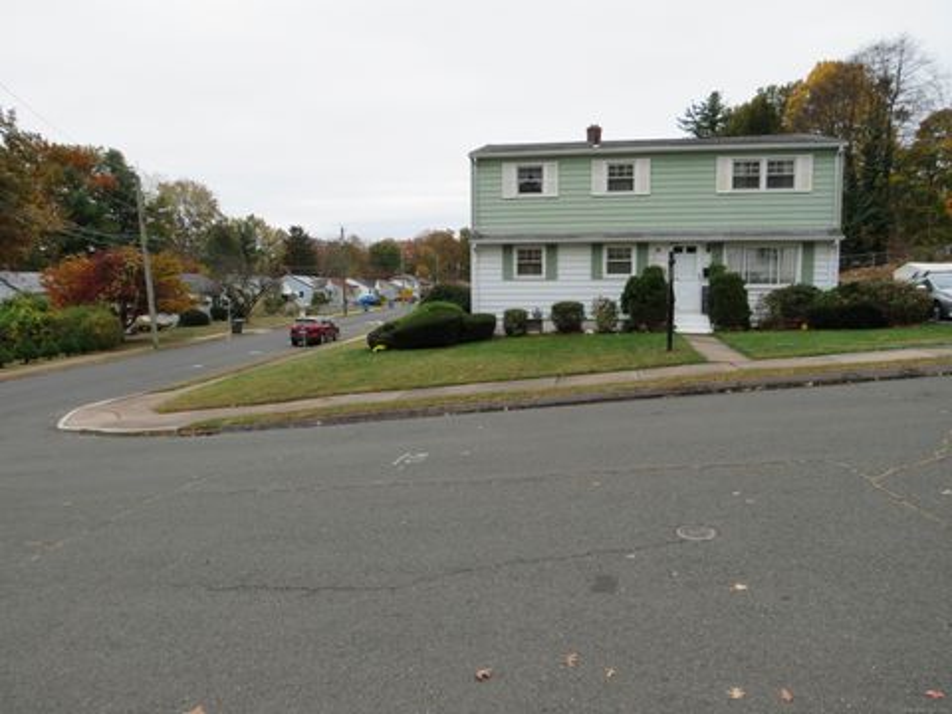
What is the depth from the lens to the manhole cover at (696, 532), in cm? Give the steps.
Edges: (675, 533), (717, 533)
Physical size across the line of sight ≈ 32.5 cm
Size in the image = 717 − 675 = 42 px
Focal length ≈ 650 px
Distance from the camera = focal length × physical size / size in the image = 650 × 32.5 / 42 = 503.0 cm
